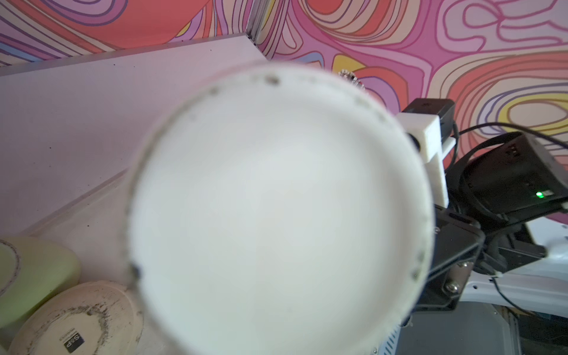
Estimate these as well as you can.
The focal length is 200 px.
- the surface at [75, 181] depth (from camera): 30.3 cm.
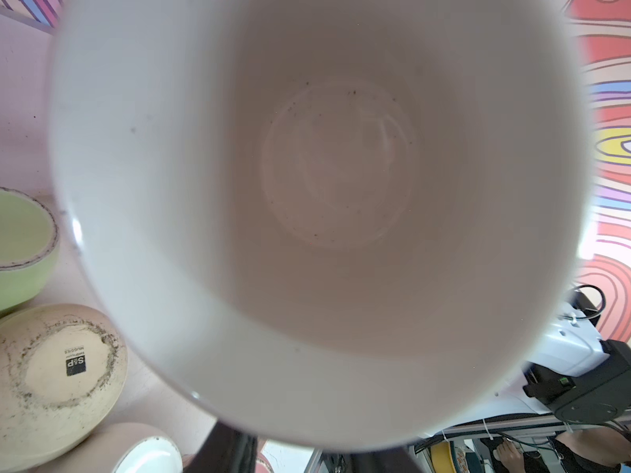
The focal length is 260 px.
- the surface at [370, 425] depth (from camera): 5.9 cm.
